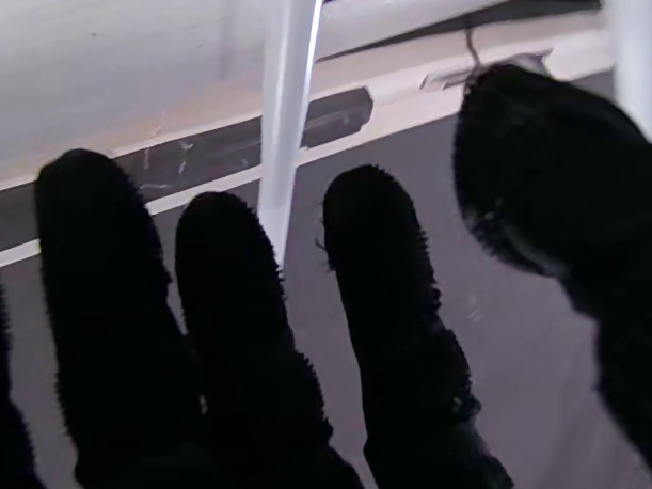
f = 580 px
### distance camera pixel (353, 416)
23.3 inches

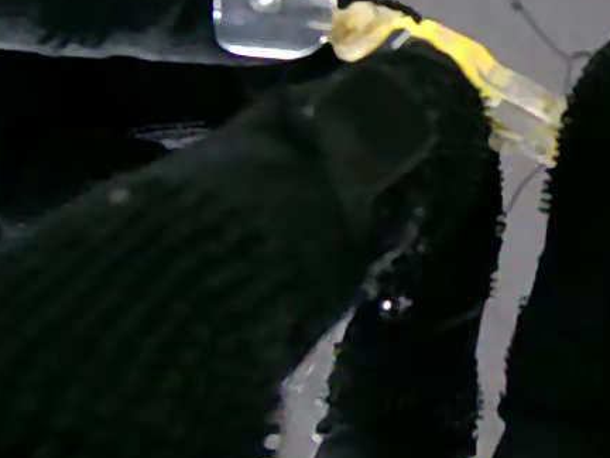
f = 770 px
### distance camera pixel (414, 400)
4.8 inches

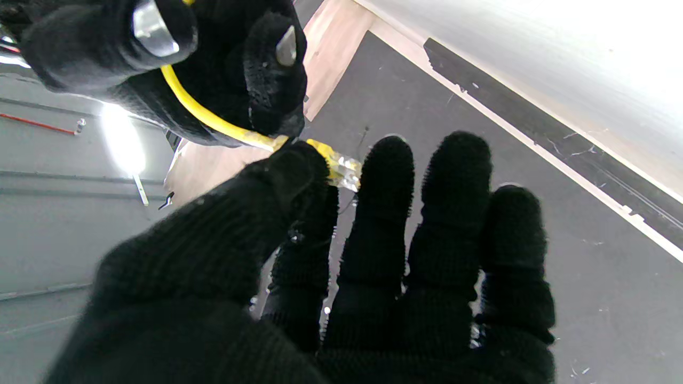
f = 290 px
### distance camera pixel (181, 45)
3.5 inches

